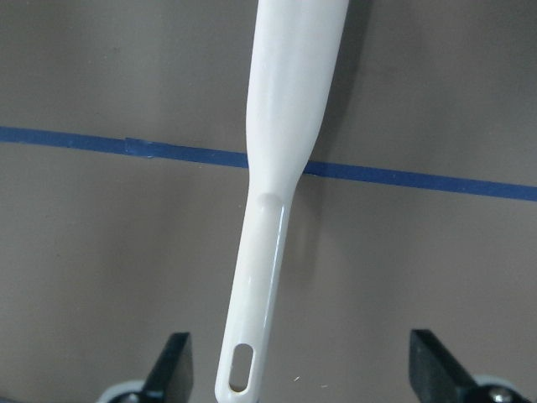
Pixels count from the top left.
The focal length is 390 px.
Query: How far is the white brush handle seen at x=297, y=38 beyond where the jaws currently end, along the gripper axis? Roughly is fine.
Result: The white brush handle seen at x=297, y=38 is 18 mm ahead.
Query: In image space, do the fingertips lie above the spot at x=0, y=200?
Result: No.
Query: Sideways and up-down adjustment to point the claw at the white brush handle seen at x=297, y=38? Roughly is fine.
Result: Move the gripper 0 mm left and 128 mm up.
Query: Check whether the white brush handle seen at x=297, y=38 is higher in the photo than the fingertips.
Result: Yes.
